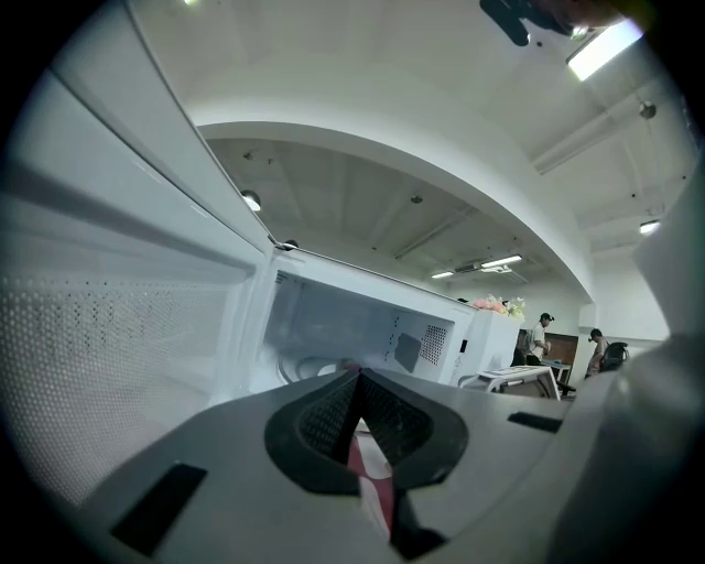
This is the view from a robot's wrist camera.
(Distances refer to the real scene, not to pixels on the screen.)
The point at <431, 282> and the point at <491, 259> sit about 226.4cm from each other.
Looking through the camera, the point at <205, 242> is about 7.0cm away.
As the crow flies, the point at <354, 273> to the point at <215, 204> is 17.1cm.
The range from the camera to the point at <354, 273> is 21.9cm.
